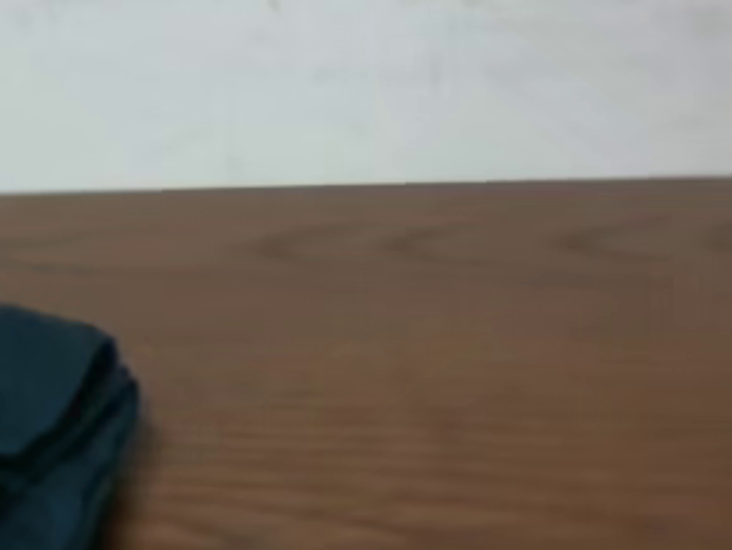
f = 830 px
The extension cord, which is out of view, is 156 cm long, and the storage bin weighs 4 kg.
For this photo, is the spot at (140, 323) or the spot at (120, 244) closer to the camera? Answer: The spot at (140, 323).
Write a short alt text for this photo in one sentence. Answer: A blurry view of folded dark blue cloth at the left edge of a brown wood-grain surface, with a pale area behind.
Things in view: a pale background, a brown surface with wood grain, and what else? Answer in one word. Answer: Fabric
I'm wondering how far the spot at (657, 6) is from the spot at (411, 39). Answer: Around 16.8 cm.
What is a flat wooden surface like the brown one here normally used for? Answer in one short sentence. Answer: It is normally used for putting things on.
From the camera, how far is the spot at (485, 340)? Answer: Around 44.0 cm.
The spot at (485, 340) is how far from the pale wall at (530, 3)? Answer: Around 25.9 cm.
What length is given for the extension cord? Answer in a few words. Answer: 156 cm
